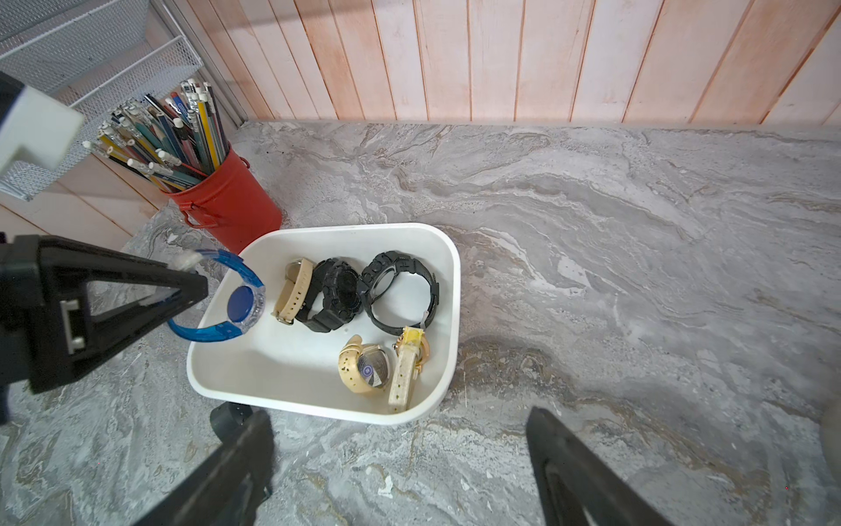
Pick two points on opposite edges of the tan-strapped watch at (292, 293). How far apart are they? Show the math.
Real size ≈ 6.9 cm
Edges: (284, 322), (303, 258)
Size in the image = √((303 − 284)² + (322 − 258)²) = 67 px
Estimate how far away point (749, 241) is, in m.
0.267
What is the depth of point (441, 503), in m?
0.222
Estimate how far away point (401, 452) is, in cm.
24.7
